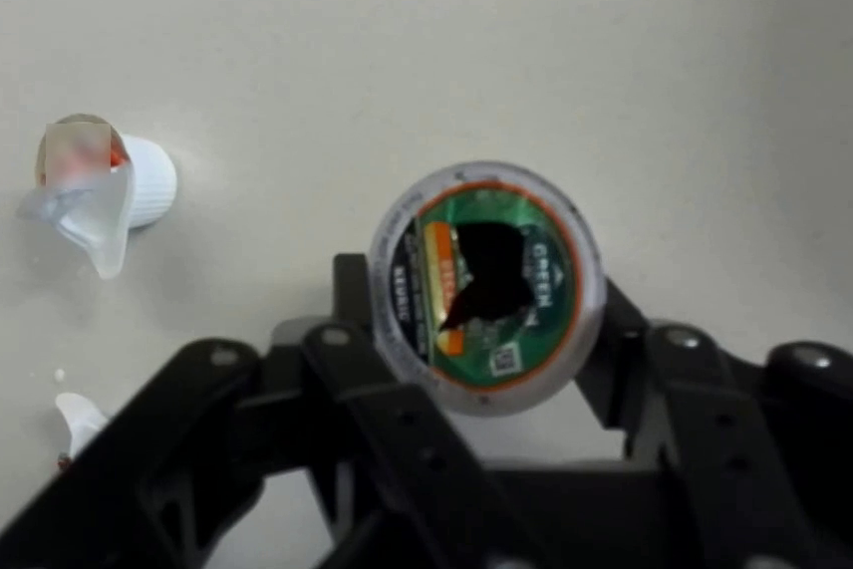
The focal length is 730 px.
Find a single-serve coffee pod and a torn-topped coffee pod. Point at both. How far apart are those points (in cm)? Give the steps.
Single-serve coffee pod: pixel (487, 275), depth: about 14.5 cm
Torn-topped coffee pod: pixel (103, 193), depth: about 19.6 cm
Gap across the image: about 9.4 cm
Depth gap = 19.6 - 14.5 = 5.1 cm
Total distance = sqrt(gap across the image^2 + depth gap^2) = sqrt(9.4^2 + 5.1^2) = 10.7 cm
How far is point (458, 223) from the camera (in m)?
0.147
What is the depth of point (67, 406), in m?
0.216
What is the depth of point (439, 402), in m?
0.144
